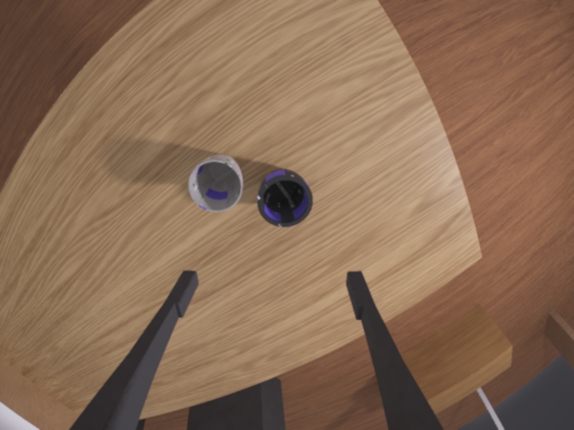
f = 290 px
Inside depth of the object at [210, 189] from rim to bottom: 0.062 metres
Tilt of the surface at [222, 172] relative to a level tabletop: 0°
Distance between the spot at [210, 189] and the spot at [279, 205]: 0.083 metres
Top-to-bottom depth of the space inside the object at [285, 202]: 0.050 metres
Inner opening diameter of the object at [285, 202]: 0.049 metres
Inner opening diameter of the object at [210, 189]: 0.051 metres
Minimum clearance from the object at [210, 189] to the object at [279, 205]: 0.018 metres
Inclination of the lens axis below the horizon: 64°
